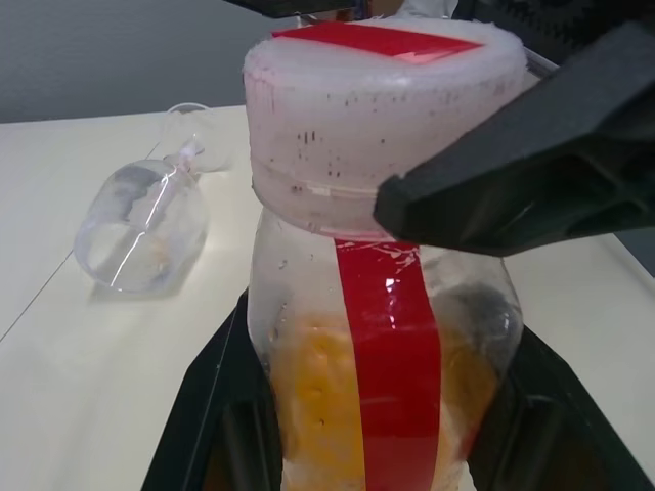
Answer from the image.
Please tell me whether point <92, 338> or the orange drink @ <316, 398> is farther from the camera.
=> point <92, 338>
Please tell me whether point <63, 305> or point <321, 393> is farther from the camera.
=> point <63, 305>
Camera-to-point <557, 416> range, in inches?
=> 2.3
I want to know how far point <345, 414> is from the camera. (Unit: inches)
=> 2.4
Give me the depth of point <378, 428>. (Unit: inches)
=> 2.4
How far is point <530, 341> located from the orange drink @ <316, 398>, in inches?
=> 1.4
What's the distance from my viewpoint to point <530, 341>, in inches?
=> 2.7
